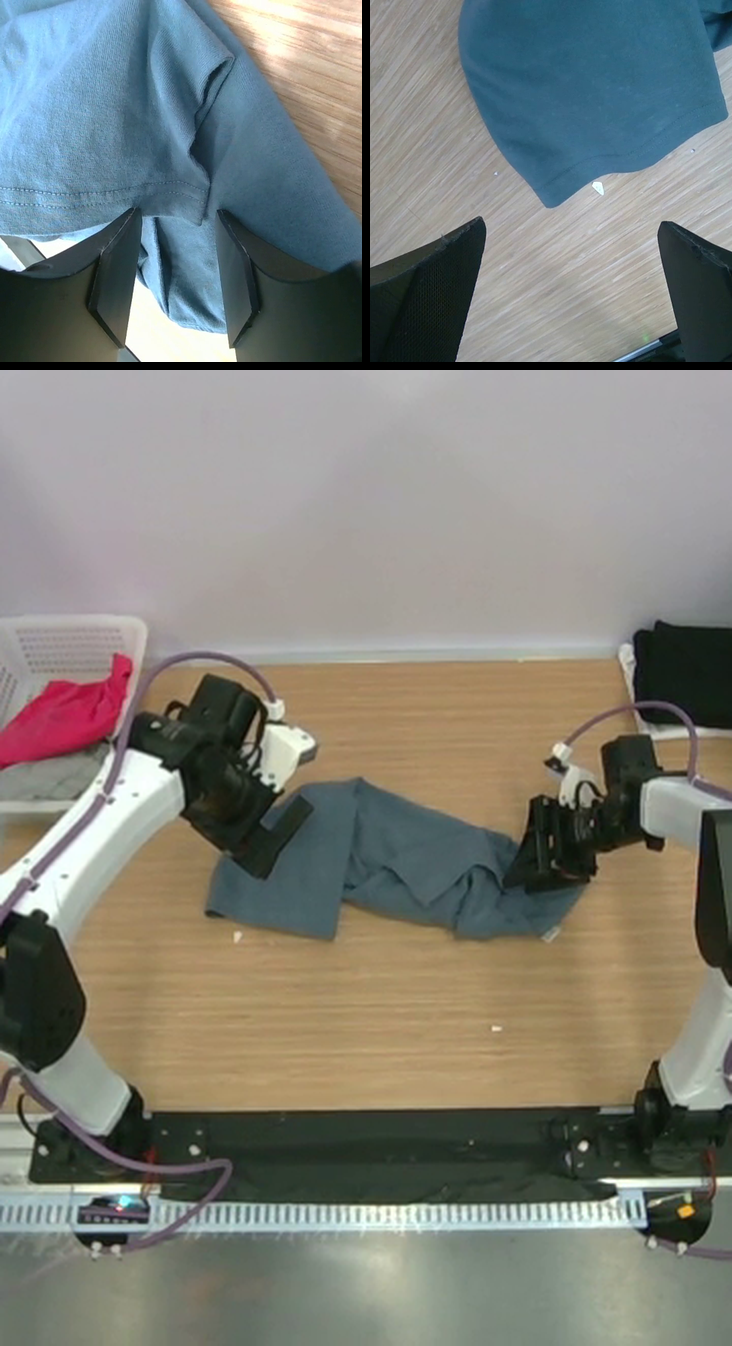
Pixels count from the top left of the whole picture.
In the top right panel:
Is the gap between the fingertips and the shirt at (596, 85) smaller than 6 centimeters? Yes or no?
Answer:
No
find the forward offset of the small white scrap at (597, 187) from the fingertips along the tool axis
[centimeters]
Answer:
11
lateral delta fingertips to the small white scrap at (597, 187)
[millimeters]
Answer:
right: 20
